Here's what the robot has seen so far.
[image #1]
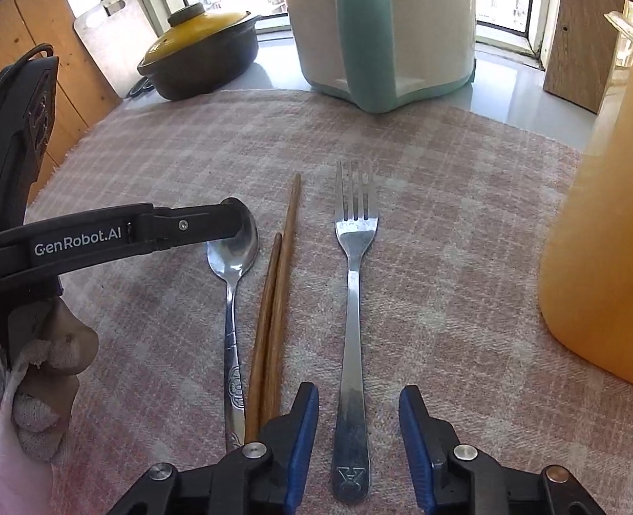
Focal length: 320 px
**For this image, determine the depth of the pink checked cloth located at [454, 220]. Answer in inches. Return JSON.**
{"value_in": 6.6}

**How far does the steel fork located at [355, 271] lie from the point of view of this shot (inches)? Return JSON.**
{"value_in": 6.3}

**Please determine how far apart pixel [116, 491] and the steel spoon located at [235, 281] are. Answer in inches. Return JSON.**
{"value_in": 6.0}

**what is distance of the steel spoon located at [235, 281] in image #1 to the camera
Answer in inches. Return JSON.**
{"value_in": 6.8}

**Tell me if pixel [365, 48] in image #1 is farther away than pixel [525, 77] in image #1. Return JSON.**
{"value": false}

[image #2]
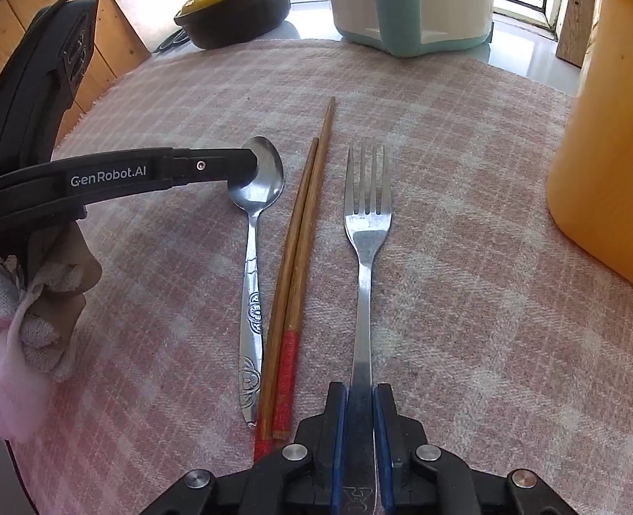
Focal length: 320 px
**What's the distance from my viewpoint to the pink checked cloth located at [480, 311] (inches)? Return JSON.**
{"value_in": 4.9}

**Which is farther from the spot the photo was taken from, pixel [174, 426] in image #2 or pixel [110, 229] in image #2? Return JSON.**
{"value": "pixel [110, 229] in image #2"}

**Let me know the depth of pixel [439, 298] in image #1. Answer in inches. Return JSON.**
{"value_in": 5.7}

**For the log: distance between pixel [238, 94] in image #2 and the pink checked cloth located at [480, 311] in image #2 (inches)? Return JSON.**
{"value_in": 10.5}

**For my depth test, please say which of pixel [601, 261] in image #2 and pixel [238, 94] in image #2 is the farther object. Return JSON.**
{"value": "pixel [238, 94] in image #2"}

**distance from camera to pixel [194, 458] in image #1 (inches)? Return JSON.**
{"value_in": 4.9}

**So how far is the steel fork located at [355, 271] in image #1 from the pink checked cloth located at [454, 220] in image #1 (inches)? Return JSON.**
{"value_in": 2.6}

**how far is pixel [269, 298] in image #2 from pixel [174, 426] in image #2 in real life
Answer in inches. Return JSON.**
{"value_in": 3.3}

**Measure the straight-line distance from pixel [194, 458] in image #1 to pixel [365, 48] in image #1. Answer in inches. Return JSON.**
{"value_in": 9.7}

